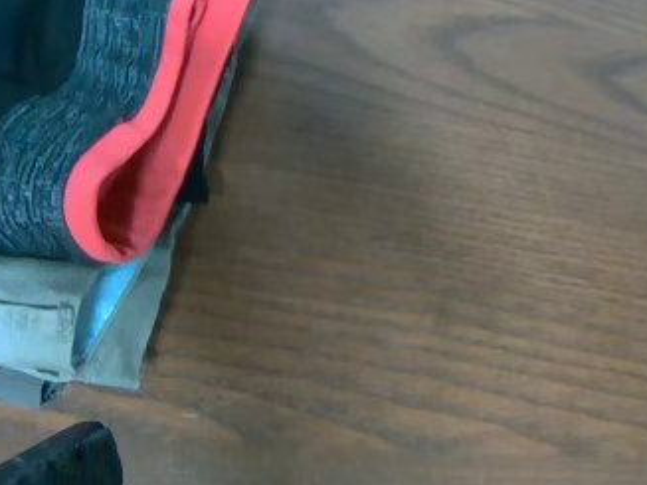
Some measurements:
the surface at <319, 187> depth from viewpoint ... 36.2 centimetres.
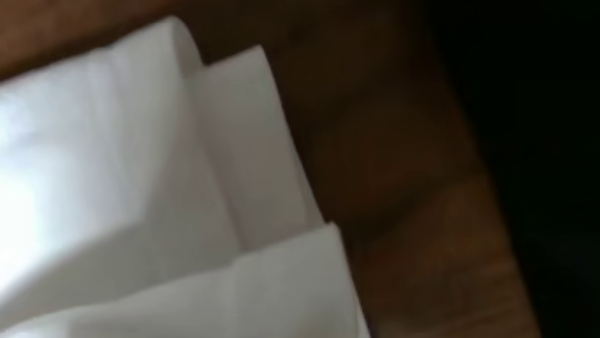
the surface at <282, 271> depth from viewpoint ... 12.5 centimetres.
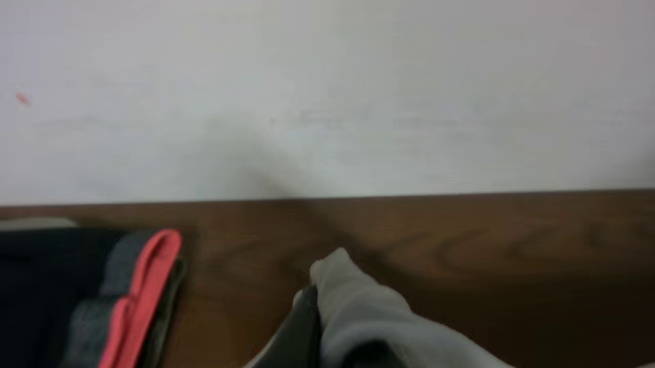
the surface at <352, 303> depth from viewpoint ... 8.2 centimetres.
